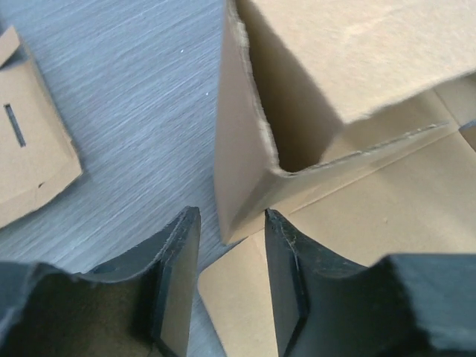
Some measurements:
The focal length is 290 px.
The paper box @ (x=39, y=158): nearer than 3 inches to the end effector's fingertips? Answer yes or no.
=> No
